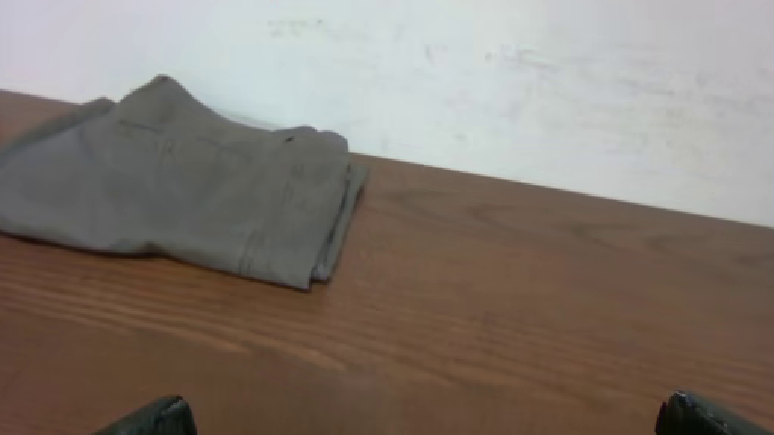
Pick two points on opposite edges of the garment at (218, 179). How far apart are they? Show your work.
Actual span ≈ 30.9 cm
Endpoints: (10, 142), (353, 204)
Span in the image = sqrt((353 - 10)^2 + (204 - 142)^2) = 349 px
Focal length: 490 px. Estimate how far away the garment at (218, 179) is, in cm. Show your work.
Depth = focal length * actual span / span in the image = 490 * 30.9 / 349 = 43.4 cm
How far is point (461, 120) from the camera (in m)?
0.580
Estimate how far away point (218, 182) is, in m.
0.442
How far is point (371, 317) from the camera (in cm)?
36.5
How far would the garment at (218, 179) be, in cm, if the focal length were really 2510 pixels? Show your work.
Depth = focal length * actual span / span in the image = 2510 * 30.9 / 349 = 222.2 cm
